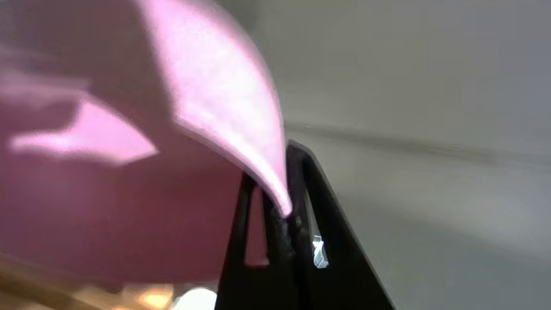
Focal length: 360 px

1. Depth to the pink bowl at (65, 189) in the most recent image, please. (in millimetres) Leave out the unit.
161
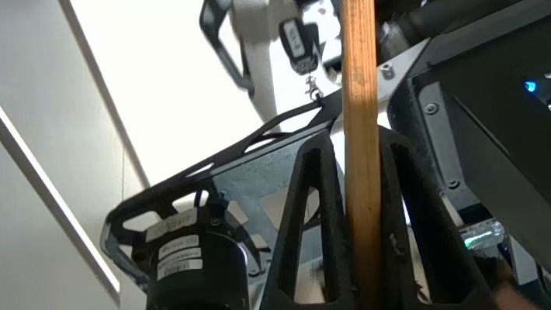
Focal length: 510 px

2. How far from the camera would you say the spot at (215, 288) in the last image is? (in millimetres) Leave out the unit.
400
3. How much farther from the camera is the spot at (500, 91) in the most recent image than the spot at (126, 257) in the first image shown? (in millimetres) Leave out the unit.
182
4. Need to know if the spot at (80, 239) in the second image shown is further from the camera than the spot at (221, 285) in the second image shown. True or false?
true
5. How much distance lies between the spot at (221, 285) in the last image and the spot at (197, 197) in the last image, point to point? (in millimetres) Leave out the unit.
81
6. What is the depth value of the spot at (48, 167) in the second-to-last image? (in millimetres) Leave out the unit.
158
